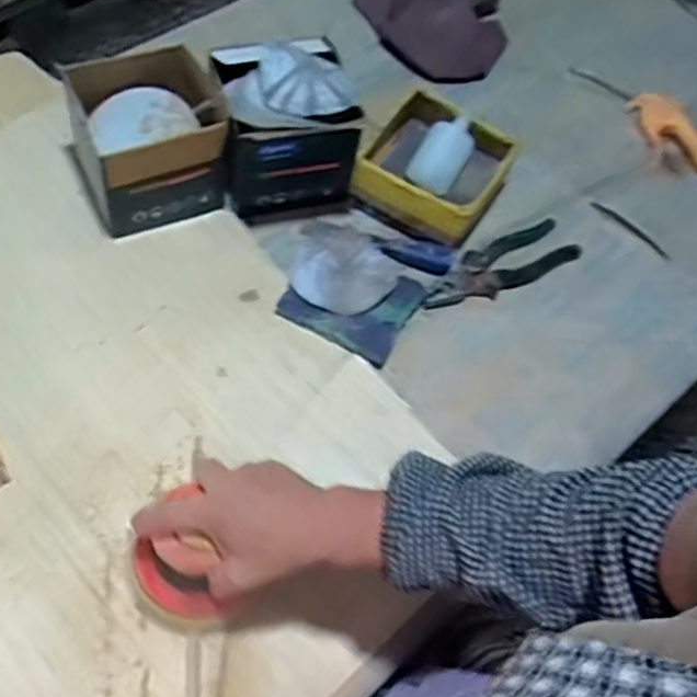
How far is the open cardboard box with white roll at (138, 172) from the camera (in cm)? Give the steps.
Edges: (134, 53), (170, 224)
True span across the view ≈ 18.3 cm
Apparent span = √((170 − 134)² + (224 − 53)²) = 175 px
Focal length ≈ 690 px
Distance = focal length × true span / apparent span = 690 × 18.3 / 175 = 72.2 cm
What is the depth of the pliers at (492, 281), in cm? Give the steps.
Edges: (422, 306), (577, 244)
True span across the view ≈ 17.7 cm
Apparent span = √((577 − 422)² + (306 − 244)²) = 167 px
Distance = focal length × true span / apparent span = 690 × 17.7 / 167 = 73.1 cm
